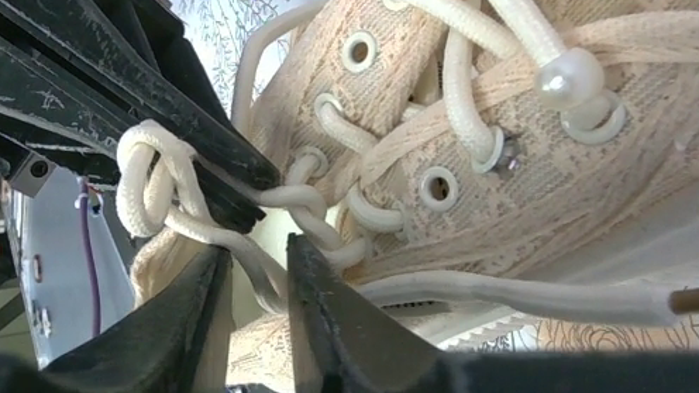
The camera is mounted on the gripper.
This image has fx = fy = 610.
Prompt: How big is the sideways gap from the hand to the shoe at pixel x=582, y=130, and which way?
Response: Best guess: 5.1 cm to the right.

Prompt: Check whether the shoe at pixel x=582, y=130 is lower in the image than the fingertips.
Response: No.

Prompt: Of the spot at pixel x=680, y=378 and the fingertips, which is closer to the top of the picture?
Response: The fingertips are nearer the top of the picture than the spot at pixel x=680, y=378.

